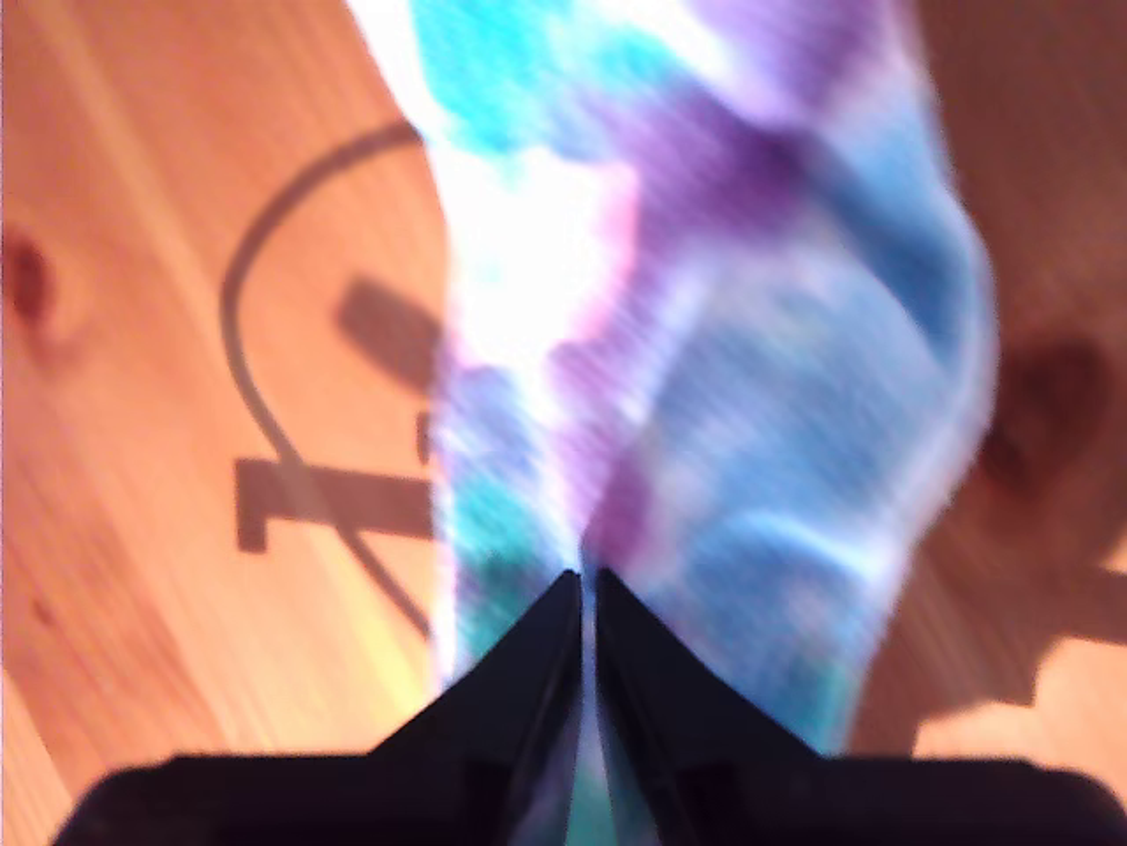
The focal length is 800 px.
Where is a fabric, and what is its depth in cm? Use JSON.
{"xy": [717, 351], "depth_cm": 12.5}
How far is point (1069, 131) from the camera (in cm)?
11.2
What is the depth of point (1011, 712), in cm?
12.5
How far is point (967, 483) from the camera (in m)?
0.122
